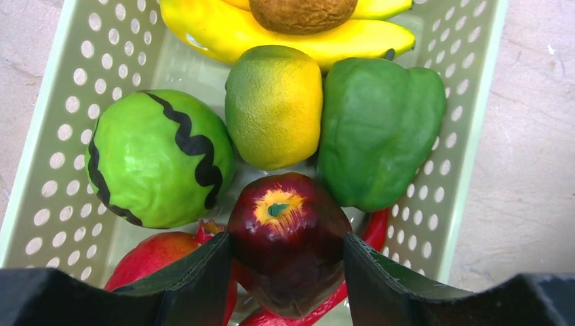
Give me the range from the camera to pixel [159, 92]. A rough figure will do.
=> about 16 centimeters
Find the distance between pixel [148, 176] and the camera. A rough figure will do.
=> about 14 centimeters
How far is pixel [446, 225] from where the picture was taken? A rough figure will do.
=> about 14 centimeters
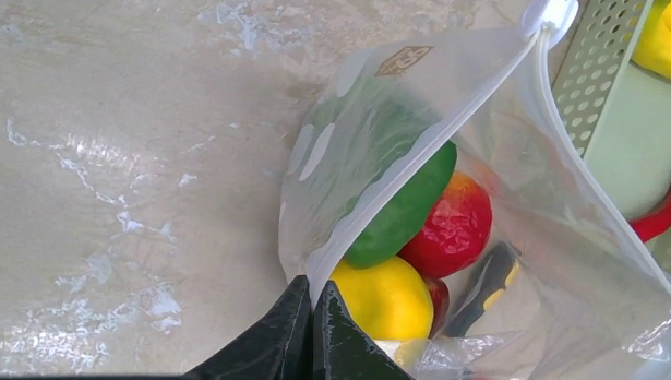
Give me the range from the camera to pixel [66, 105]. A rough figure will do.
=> about 31 centimeters
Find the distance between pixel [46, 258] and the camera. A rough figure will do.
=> about 31 centimeters
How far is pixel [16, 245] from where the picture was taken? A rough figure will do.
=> about 30 centimeters
